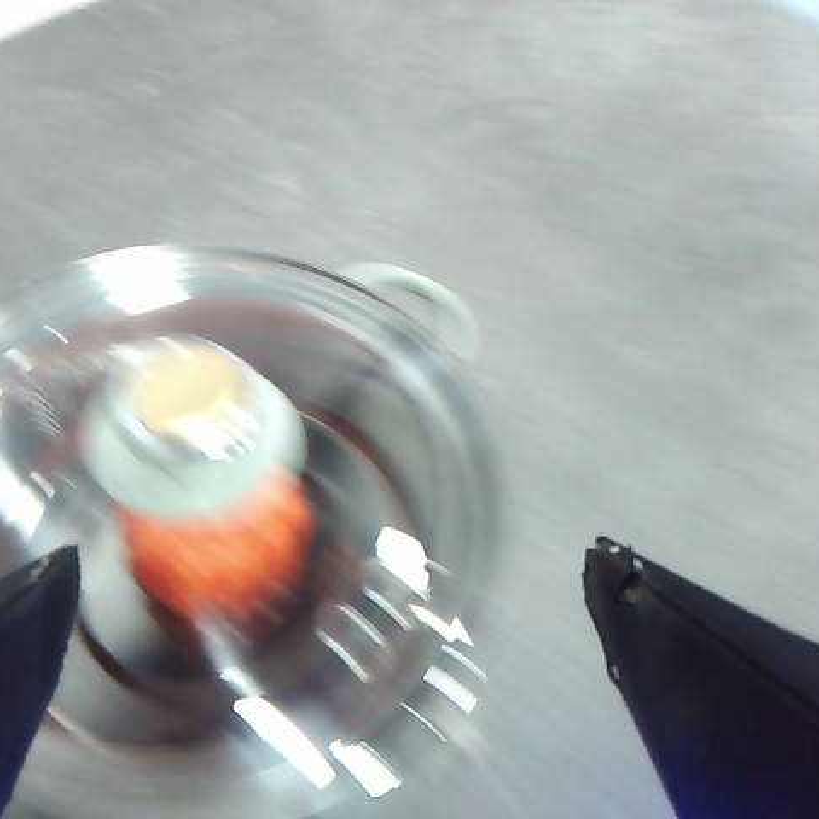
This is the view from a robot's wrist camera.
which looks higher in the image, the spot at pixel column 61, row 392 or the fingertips The spot at pixel column 61, row 392
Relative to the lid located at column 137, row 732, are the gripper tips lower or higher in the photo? Higher
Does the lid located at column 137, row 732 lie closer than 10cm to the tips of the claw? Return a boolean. True
